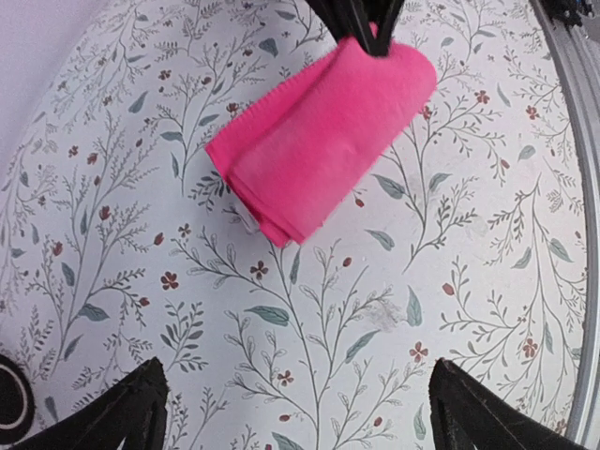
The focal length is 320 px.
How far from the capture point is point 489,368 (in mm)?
206

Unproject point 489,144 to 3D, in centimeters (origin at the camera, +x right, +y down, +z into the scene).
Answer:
(18.2, -7.1, 25.9)

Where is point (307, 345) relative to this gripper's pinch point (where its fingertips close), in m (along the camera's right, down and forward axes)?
(0.007, 0.042, 0.135)

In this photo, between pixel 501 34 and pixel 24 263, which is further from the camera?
pixel 501 34

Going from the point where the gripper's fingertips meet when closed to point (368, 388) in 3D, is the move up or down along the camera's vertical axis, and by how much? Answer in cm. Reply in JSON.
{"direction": "down", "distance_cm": 7.5}

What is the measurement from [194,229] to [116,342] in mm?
128

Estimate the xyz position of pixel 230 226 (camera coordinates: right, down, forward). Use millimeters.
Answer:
(-56, 5, 262)

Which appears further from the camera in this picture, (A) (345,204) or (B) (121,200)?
(B) (121,200)

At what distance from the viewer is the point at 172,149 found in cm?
29.0

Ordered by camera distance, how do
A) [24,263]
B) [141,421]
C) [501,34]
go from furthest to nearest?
[501,34] > [24,263] > [141,421]

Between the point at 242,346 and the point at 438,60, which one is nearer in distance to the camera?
the point at 242,346

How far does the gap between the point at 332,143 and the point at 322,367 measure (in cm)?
16.1

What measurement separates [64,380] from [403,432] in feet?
1.041

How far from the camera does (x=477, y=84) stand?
0.918ft

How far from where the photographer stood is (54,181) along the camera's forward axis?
0.300m

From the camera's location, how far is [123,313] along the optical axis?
9.78 inches

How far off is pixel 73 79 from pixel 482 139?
52.0cm

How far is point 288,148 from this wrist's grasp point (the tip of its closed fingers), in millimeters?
123

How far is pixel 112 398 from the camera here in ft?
0.214

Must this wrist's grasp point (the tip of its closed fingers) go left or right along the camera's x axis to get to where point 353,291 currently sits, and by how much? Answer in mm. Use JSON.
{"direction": "right", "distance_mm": 43}

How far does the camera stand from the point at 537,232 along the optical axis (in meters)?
0.232

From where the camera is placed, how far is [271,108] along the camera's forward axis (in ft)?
0.645

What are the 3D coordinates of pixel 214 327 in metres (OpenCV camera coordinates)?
(-0.066, 0.085, 0.239)

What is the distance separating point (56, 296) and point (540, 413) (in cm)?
47.3

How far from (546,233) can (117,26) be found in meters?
0.606

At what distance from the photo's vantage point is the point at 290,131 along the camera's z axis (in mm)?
178

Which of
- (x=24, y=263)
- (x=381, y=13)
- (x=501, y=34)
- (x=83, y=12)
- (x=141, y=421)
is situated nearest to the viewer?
(x=141, y=421)
